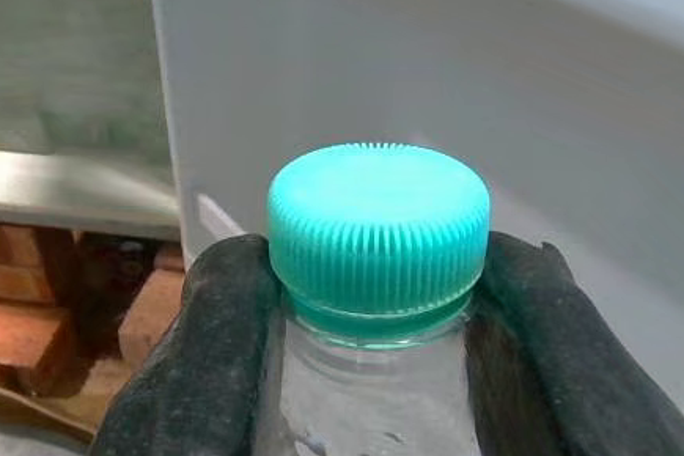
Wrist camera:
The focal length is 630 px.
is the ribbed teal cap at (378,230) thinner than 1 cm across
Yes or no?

No.

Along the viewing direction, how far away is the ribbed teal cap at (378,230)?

Roughly 73 mm.

